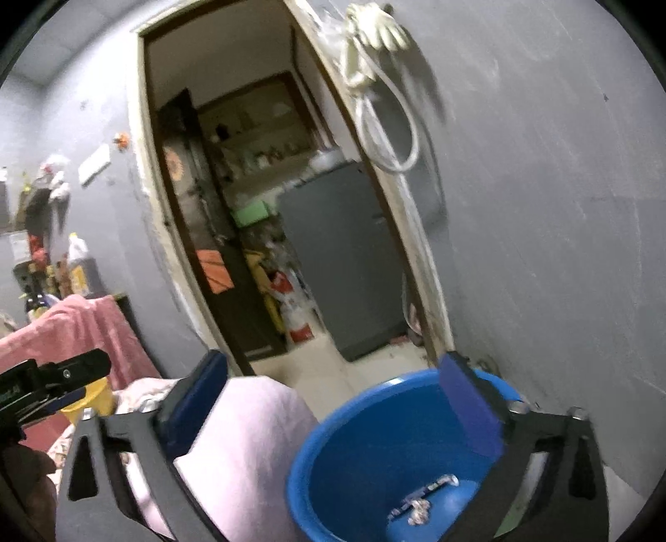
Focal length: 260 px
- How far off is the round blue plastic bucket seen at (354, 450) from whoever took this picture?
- About 313 millimeters.
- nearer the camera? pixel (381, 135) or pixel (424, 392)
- The nearer one is pixel (424, 392).
